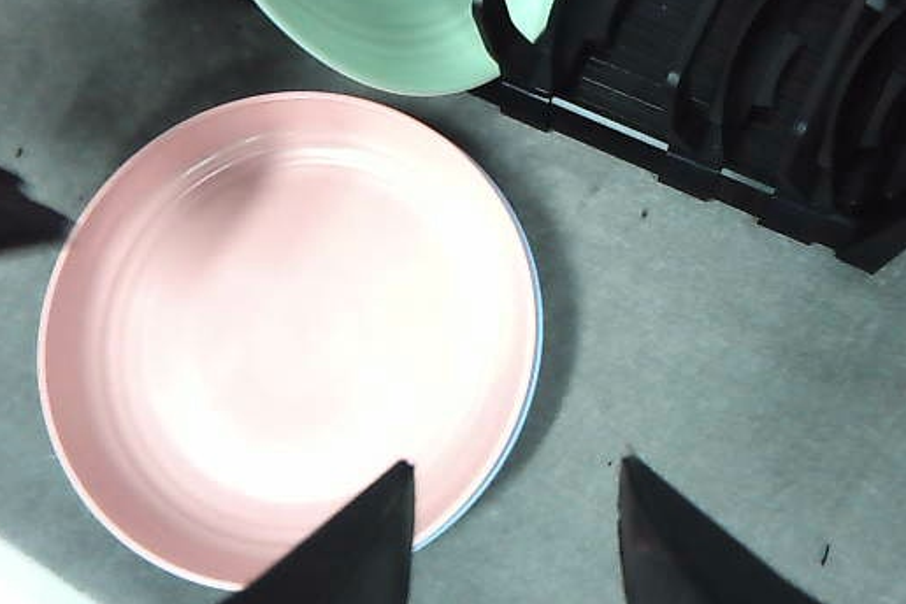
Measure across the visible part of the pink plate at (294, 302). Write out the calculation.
Physical size ≈ 20.4 cm
Edges: (40, 388), (534, 278)
Apparent size = sqrt((534 - 40)^2 + (388 - 278)^2) = 506 px
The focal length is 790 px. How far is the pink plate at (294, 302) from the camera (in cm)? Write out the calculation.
Depth = focal length * physical size / apparent size = 790 * 20.4 / 506 = 31.8 cm
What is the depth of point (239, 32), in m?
0.387
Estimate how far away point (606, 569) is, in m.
0.315
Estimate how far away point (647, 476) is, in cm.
11.3
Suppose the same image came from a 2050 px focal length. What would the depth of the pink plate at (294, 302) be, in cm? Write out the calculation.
Depth = focal length * physical size / apparent size = 2050 * 20.4 / 506 = 82.6 cm
